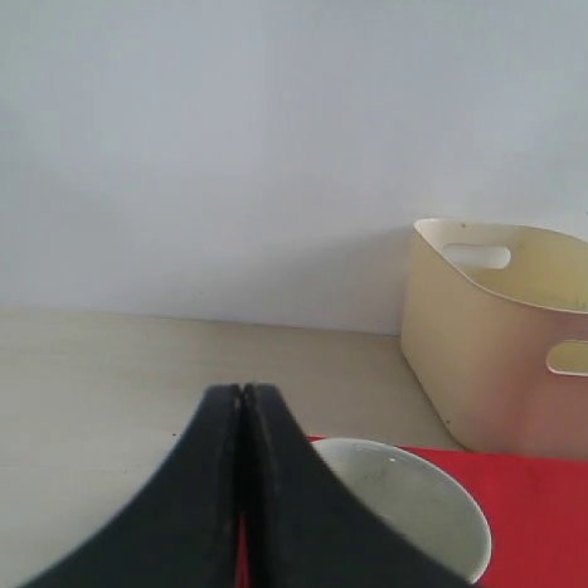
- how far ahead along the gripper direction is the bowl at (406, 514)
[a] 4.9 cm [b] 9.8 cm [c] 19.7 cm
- c
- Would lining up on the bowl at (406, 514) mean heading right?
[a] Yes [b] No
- a
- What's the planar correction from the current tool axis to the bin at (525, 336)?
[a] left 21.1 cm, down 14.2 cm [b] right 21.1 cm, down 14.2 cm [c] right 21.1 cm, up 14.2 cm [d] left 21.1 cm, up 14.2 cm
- b
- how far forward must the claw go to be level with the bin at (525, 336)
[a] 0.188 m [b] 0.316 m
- b
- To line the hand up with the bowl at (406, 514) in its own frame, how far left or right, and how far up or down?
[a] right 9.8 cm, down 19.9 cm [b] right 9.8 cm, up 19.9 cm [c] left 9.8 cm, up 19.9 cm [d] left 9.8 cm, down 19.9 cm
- a
